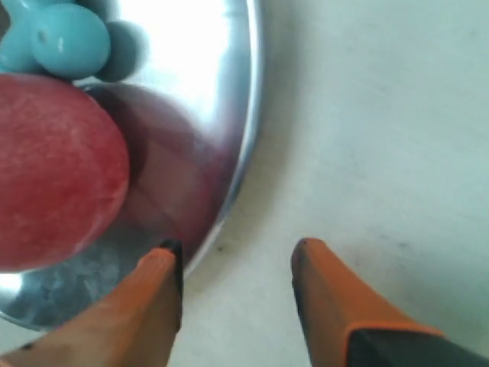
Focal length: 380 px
Which vertical direction in the image leads the gripper away from the plate @ (179, 83)? Answer: Down.
The red apple is fixed in place; which horizontal direction should the plate @ (179, 83) be shifted to reach it? Answer: Left.
The plate @ (179, 83) is the goal: which vertical direction on screen gets the red apple there? Answer: Up.
If the gripper travels 3.4 centimeters the way it's pointing, do its fingertips stop short of the point level with the plate @ (179, 83)? Answer: Yes.
